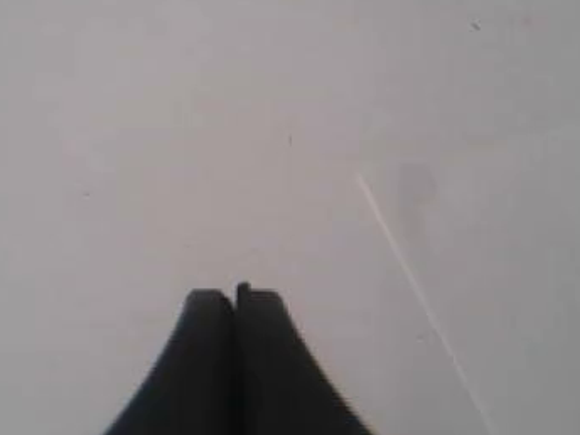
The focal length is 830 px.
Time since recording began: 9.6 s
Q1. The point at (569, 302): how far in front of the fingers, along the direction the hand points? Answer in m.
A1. 0.139 m.

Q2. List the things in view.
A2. A dark gripper, a pale surface, a thin light line and a few small dark marks.

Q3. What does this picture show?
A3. It shows a dark gripper in front of a plain, pale surface that has a thin light line and a few small dark marks on it.

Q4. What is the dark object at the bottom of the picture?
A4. It is the gripper, with its jaws close together.

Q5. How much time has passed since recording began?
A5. 9.6 seconds have passed since recording began.

